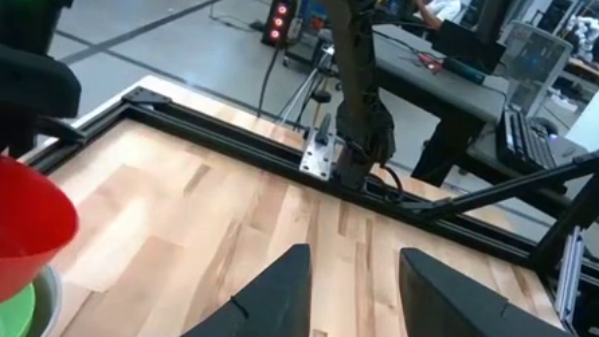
Less than 100 cm from the camera: is that where the spot at pixel <91, 134> is? Write 1 for yes and 0 for no. -> 1
Verify: the spot at pixel <269, 34> has smaller depth from the camera than the spot at pixel <2, 97>. Write 1 for yes and 0 for no. -> 0
the camera and the spot at pixel <124, 165> more than 80 cm apart? Write 1 for yes and 0 for no. -> 0
